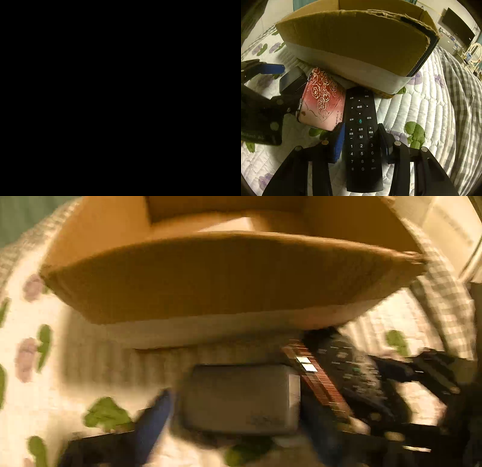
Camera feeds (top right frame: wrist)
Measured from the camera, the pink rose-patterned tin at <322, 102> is 10 cm away.
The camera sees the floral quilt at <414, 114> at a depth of 11 cm.
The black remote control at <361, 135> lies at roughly 10 cm from the camera.
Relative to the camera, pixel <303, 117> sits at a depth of 8 cm.
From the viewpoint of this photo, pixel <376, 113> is 12 cm away.
